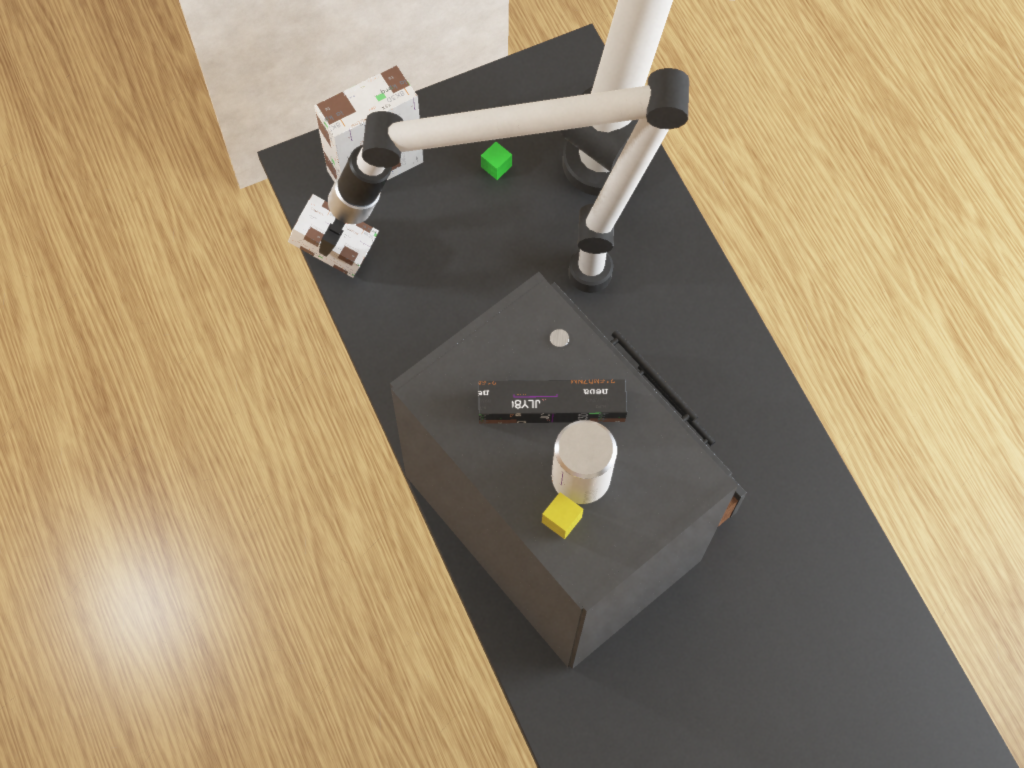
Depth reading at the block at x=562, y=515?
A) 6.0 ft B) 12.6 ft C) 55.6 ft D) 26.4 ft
A
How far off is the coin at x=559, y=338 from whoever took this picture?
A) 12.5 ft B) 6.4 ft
B
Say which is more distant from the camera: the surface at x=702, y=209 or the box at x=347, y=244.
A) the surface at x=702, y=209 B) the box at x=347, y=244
A
